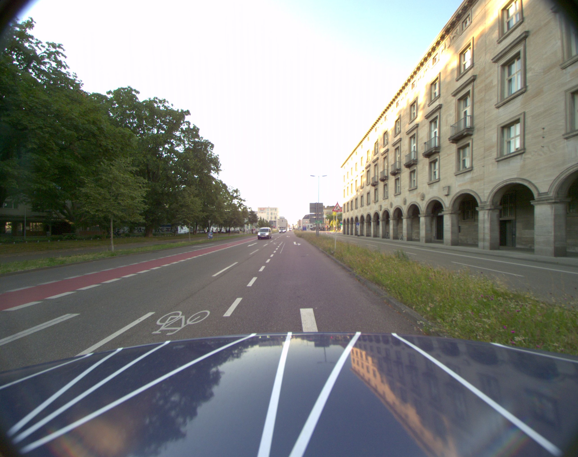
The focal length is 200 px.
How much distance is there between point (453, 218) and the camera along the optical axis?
18.6m

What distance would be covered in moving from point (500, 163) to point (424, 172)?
853cm

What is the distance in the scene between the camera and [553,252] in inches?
449

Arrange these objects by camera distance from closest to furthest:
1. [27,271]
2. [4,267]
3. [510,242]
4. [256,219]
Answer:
[27,271]
[4,267]
[510,242]
[256,219]

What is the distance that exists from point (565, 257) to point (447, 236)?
24.9 ft

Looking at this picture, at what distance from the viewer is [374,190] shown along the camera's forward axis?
3636 cm

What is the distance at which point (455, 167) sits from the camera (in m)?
18.3

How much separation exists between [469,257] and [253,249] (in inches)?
597

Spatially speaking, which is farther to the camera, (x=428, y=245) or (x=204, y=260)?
(x=428, y=245)

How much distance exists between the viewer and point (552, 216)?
11426mm

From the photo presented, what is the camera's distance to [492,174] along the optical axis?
1482 cm

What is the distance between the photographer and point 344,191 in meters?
57.8

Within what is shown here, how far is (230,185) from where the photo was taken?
62.5m

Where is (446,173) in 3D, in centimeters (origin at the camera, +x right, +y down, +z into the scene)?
(1488, -538, 1928)

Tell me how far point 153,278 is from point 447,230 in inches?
912

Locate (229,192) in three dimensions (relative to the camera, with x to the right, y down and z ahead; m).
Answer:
(-17.68, -10.92, 58.75)

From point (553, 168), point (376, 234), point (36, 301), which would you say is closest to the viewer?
point (36, 301)

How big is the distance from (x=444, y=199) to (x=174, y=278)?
23109 mm

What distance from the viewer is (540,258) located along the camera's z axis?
38.0 feet

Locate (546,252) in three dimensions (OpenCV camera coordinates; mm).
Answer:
(14775, 1223, 11685)

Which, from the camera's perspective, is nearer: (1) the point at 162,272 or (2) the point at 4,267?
(1) the point at 162,272

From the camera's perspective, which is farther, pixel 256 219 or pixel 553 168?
pixel 256 219

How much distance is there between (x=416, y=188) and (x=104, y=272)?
92.4ft
